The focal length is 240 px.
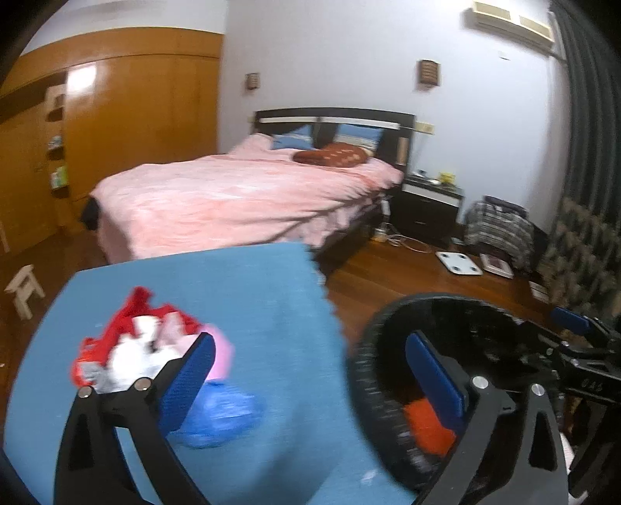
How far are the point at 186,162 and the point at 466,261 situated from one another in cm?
232.2

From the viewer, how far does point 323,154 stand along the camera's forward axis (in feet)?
4.964

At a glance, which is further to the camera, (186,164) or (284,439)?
(186,164)

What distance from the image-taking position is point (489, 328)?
0.325 metres

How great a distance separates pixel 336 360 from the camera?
10.86 inches

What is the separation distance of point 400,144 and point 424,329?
1942 mm

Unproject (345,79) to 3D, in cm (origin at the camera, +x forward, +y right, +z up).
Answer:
(179.9, 34.4, 182.1)

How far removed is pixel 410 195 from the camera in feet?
5.422

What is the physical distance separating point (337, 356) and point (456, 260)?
1.617 meters

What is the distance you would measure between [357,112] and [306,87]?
0.703 m

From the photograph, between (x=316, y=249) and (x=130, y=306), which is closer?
(x=130, y=306)

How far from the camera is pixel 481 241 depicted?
1.522m

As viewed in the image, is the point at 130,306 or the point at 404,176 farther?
the point at 404,176

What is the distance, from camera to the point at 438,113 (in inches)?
59.49

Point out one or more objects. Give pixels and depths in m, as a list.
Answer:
- blue tabletop (252, 295): 0.371 m

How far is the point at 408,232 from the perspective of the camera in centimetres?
178.7

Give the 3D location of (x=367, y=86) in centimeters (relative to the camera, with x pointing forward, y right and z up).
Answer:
(172.6, 53.6, 167.3)

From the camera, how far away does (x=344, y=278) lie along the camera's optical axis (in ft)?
4.237
